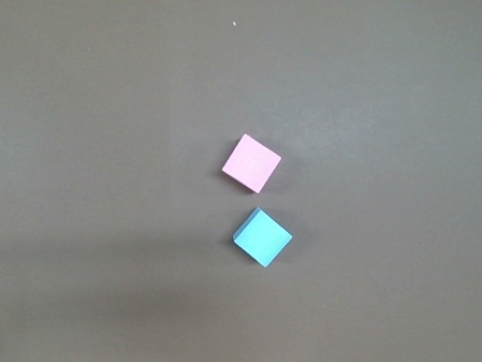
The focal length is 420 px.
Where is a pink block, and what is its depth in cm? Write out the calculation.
Location: (251, 163)
Edges: (233, 152), (269, 175)
Size in pixels = √((269 − 233)² + (175 − 152)²) = 43 px
Real size ≈ 6.0 cm
Depth = focal length × real size / size in pixels = 420 × 6.0 / 43 = 58.6 cm
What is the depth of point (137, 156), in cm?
63.8
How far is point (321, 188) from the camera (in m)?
0.636
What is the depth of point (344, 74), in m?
0.609
